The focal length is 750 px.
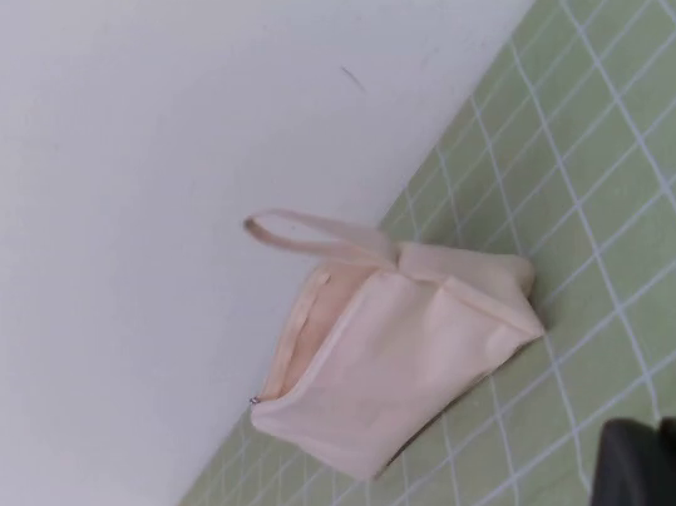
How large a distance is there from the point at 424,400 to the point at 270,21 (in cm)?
29.0

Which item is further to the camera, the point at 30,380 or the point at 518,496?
the point at 30,380

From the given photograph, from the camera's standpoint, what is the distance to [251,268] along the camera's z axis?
2.271 ft

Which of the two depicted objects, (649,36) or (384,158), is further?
(384,158)

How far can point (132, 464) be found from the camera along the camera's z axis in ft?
2.834

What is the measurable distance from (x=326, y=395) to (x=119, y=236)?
0.297m

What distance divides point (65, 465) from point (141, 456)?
0.286 feet

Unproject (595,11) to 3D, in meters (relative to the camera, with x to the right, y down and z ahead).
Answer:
(0.154, -0.144, 0.457)

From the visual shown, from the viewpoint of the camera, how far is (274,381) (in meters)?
0.488

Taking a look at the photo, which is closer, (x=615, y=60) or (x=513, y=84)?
(x=615, y=60)

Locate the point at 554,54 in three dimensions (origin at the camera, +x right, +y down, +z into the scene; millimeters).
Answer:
(136, -125, 477)

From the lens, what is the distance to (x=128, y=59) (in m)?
0.555

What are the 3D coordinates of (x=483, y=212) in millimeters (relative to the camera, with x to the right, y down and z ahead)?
(93, -26, 482)

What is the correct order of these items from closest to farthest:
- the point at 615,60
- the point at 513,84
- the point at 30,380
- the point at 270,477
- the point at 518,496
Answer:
the point at 518,496 < the point at 615,60 < the point at 513,84 < the point at 270,477 < the point at 30,380

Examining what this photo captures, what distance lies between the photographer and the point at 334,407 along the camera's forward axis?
0.452 meters

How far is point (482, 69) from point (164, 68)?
236mm

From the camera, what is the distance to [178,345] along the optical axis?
2.452 feet

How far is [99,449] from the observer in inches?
33.27

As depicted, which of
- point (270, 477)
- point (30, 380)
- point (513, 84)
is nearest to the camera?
point (513, 84)

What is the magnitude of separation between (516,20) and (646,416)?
32.0 centimetres

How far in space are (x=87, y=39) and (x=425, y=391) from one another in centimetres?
34.5

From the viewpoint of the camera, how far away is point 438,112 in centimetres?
59.3

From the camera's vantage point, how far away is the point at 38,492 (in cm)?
89.4
